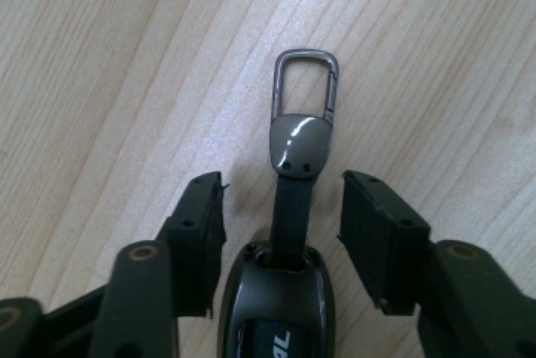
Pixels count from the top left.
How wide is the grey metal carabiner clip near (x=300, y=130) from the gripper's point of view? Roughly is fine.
Around 2 centimeters
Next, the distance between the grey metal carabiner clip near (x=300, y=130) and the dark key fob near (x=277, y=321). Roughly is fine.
Around 5 centimeters
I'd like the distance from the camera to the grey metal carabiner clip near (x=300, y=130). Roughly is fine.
Around 9 centimeters
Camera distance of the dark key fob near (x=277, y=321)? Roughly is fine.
Around 9 centimeters
